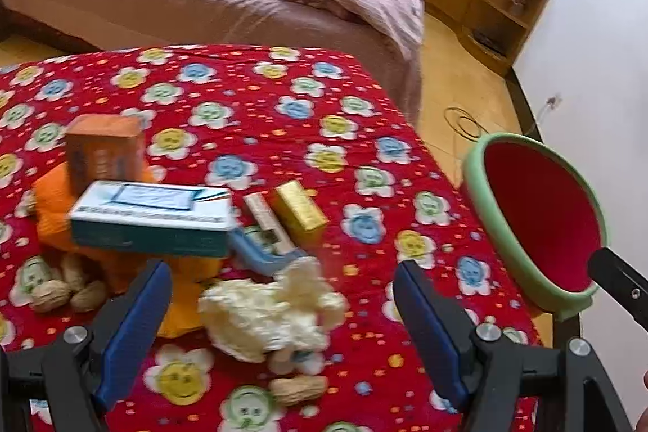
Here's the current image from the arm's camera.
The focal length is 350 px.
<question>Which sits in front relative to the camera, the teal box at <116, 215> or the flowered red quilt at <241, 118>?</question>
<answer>Measured from the camera, the closer of the teal box at <116, 215> and the flowered red quilt at <241, 118> is the teal box.</answer>
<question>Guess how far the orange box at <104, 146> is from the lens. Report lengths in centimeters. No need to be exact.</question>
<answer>From the viewpoint of this photo, the orange box at <104, 146> is 19 centimeters away.</answer>
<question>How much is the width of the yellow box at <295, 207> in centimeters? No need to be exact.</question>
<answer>Edge to edge, the yellow box at <295, 207> spans 3 centimeters.</answer>
